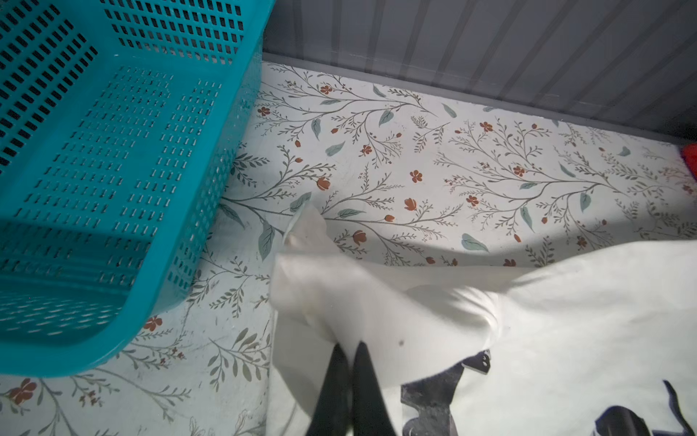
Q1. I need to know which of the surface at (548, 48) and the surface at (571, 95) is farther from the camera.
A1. the surface at (571, 95)

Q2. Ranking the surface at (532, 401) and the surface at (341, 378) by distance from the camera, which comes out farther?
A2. the surface at (532, 401)

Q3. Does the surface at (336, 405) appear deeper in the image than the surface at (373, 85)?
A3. no

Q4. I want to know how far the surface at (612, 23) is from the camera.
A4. roughly 305 millimetres

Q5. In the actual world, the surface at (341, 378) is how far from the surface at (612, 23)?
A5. roughly 489 millimetres

